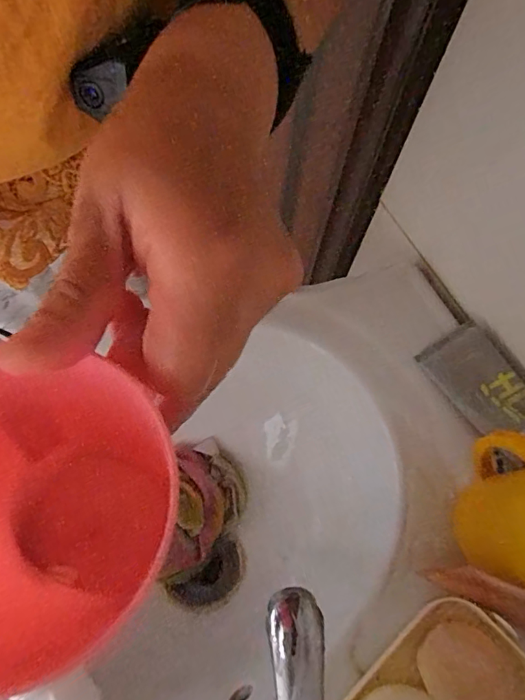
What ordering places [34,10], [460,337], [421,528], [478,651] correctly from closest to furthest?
[34,10] < [478,651] < [421,528] < [460,337]

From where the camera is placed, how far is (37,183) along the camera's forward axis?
0.29 m

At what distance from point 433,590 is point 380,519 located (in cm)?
5.9

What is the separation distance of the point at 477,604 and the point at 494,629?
0.02 meters

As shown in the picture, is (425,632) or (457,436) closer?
(425,632)

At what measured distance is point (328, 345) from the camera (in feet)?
1.38

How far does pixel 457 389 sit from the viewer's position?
0.38 meters

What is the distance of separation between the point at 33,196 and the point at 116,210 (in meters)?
0.20

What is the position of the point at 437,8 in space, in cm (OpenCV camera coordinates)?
(11.6, -22.7, 31.3)

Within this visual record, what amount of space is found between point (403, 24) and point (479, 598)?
1.350 feet

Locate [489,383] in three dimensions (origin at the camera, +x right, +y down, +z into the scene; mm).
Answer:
(183, 28, 381)

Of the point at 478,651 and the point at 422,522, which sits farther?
the point at 422,522

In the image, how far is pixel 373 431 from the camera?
15.38 inches

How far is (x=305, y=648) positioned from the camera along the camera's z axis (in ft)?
0.76

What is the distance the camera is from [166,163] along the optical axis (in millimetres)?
132

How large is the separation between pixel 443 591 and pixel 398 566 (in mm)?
33

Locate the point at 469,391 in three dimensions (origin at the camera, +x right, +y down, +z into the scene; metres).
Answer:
(0.167, 0.033, 0.381)

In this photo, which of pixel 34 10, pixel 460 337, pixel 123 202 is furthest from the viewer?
pixel 460 337

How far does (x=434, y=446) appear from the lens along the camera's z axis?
37.6cm

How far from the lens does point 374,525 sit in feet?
1.20

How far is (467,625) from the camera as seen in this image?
31.1cm

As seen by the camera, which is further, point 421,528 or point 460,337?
point 460,337

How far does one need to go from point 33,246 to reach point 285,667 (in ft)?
0.92
